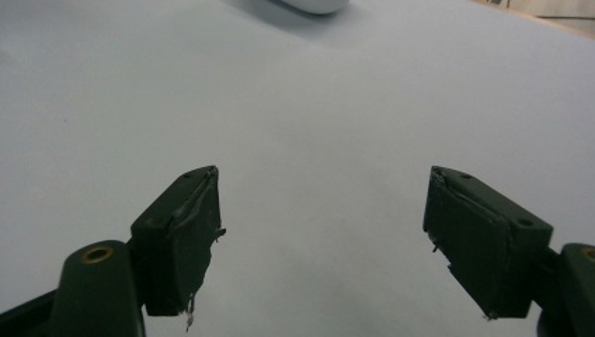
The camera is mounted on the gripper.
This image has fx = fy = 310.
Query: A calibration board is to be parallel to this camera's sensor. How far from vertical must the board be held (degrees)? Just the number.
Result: 55
